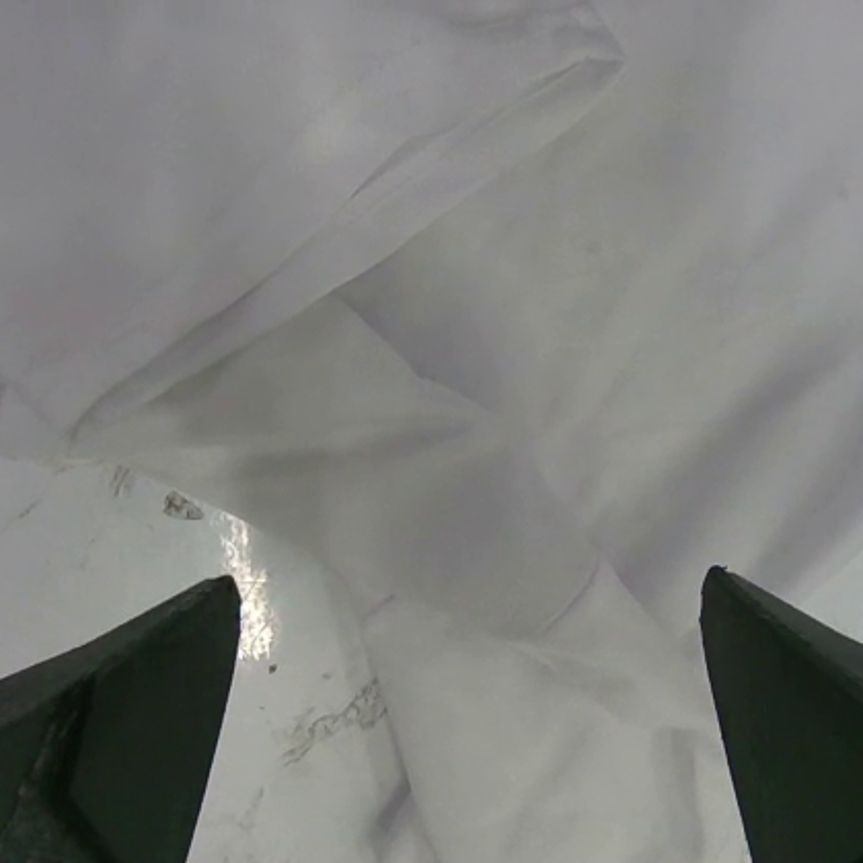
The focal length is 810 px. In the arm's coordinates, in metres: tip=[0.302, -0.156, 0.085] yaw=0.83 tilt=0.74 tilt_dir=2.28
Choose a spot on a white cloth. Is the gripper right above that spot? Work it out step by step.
White cloth: pixel (796, 288)
Where the gripper would land: (441, 526)
Offset right in the picture: about 0.097 m
Offset up in the picture: about 0.064 m
Picture right, in the arm's axes = (cos(yaw), sin(yaw)) = (cos(0.83), sin(0.83)) = (0.675, 0.738)
Picture up, in the arm's axes = (-sin(yaw), cos(yaw)) = (-0.738, 0.675)
Move = offset right * picture right + offset up * picture up = 0.097 * (0.675, 0.738) + 0.064 * (-0.738, 0.675) = (0.018, 0.115) m
Goal = tip + move = (0.302, -0.156) + (0.018, 0.115) = (0.320, -0.041) m
Distance to move = sqrt(0.018^2 + 0.115^2) = 0.116 m
Lined up (within 0.02 m)? 0.116 >= 0.02, so no
